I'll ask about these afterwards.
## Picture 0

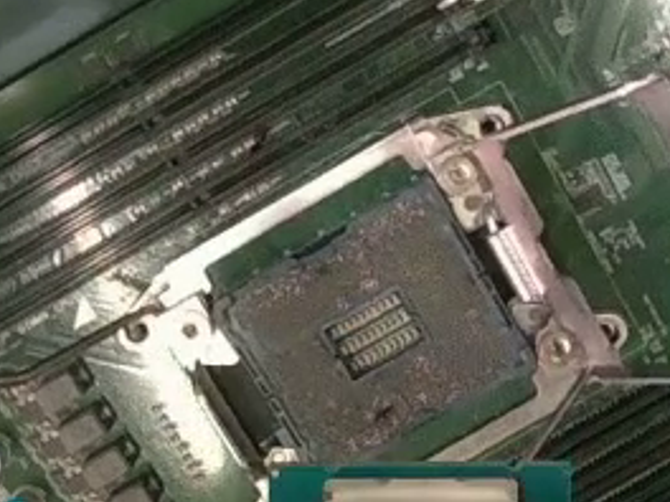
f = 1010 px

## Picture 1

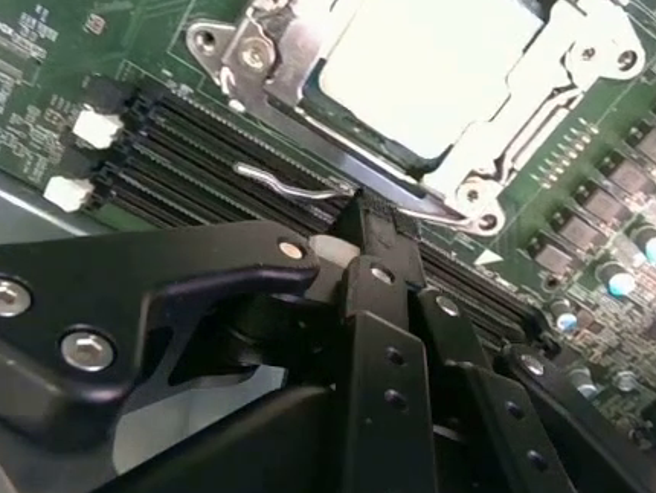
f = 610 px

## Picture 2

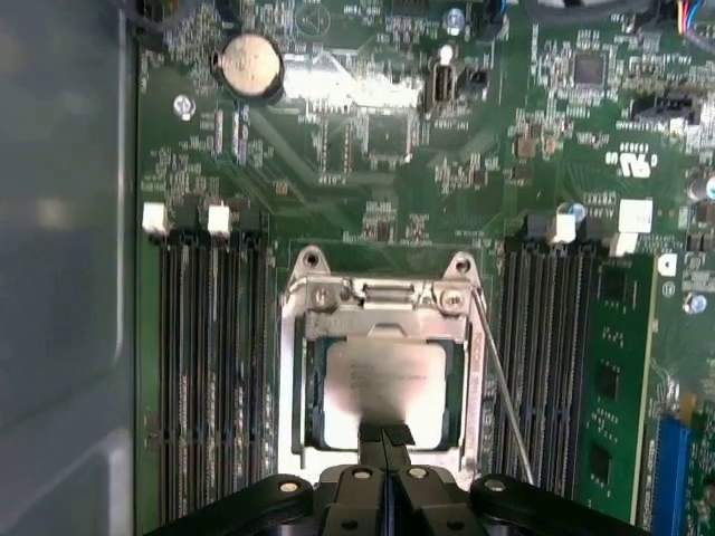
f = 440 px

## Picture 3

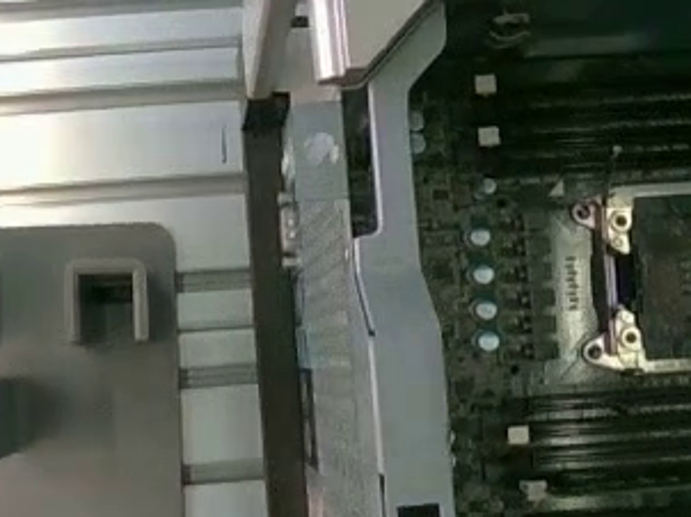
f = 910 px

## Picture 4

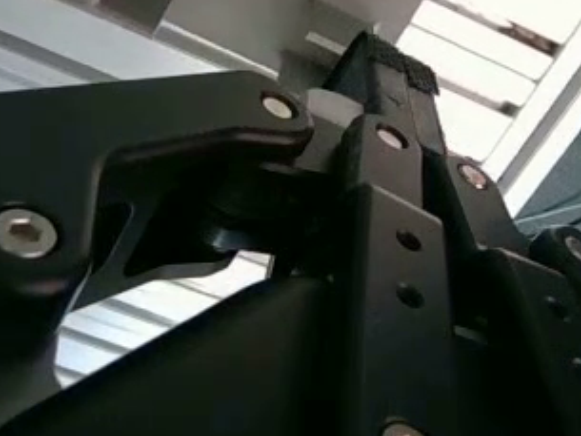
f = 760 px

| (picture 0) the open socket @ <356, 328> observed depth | 0.235m |
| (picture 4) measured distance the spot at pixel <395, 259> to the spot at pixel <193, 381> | 0.029m |
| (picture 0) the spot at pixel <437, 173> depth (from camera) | 0.226m |
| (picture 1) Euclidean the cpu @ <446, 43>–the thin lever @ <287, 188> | 0.058m |
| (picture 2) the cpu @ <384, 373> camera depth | 0.159m |
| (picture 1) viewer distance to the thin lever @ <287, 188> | 0.174m |
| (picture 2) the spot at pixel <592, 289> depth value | 0.163m |
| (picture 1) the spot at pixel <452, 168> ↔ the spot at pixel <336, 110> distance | 0.035m |
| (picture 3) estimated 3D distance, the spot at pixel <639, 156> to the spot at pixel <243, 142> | 0.159m |
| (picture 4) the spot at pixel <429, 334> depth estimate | 0.083m |
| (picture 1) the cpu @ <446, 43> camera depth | 0.150m |
